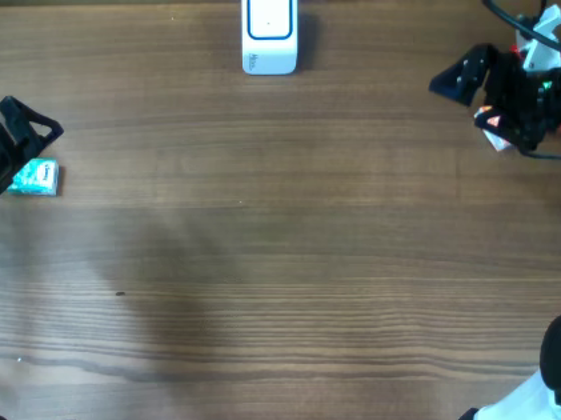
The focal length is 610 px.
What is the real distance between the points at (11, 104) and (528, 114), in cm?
54.4
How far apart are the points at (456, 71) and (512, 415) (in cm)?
38.0
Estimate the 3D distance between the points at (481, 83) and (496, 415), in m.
0.357
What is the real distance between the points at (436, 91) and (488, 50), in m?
0.073
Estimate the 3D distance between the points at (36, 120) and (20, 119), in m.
0.047
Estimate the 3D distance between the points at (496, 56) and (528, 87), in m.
0.051
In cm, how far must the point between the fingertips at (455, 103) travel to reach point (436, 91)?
5.8
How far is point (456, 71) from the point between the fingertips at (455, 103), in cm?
6.6
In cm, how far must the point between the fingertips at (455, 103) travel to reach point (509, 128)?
9.2
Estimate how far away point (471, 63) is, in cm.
66.0
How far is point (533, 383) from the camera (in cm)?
57.1
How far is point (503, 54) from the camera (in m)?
0.656
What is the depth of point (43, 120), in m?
0.671
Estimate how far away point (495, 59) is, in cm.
66.5
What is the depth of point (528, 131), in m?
0.683
